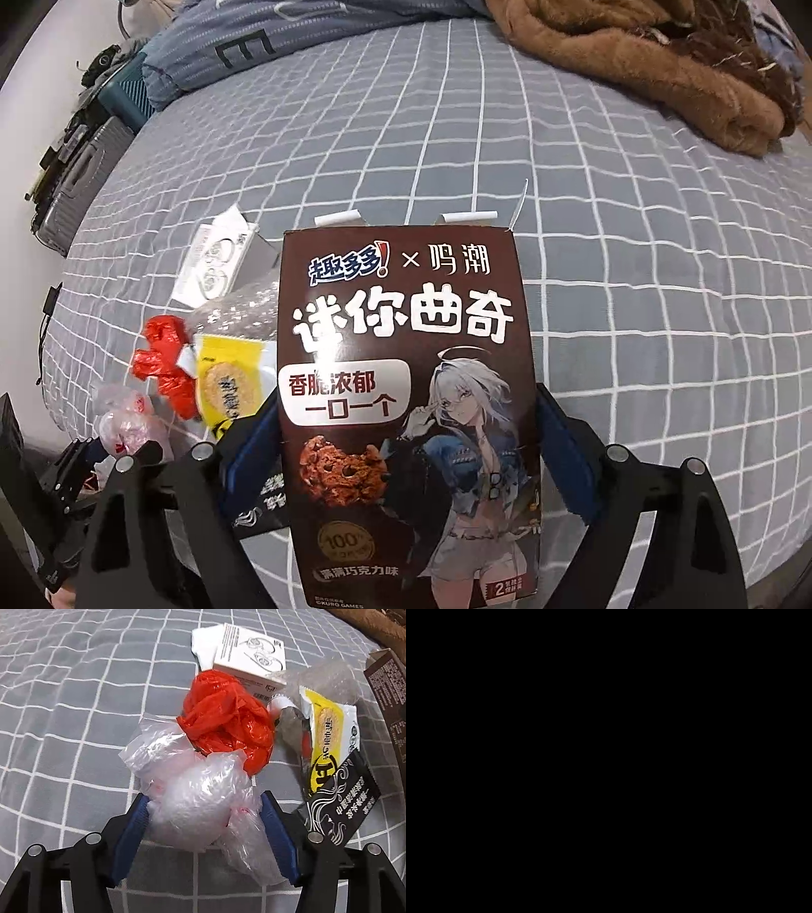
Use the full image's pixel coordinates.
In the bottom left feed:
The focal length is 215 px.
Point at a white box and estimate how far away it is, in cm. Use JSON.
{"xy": [251, 660], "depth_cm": 18.6}
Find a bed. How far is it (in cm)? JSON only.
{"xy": [66, 663], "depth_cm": 21.0}
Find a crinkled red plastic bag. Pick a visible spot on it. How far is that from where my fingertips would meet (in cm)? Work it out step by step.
Where the fingertips would meet: at (203, 801), depth ≈ 13.1 cm
Crinkled red plastic bag: at (228, 726), depth ≈ 14.7 cm
Ahead = object depth - fingertip depth = 14.7 - 13.1 = 1.6 cm
Right of the fingertips ≈ 1.7 cm
Down from the fingertips ≈ -4.8 cm
Distance = sqrt(ahead^2 + right^2 + down^2) = sqrt(1.6^2 + 1.7^2 + (-4.8)^2) = 5.3 cm
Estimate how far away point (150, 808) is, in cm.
9.9
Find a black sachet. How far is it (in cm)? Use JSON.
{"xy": [345, 799], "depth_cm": 15.2}
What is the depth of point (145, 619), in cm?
26.8
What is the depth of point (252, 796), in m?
0.10
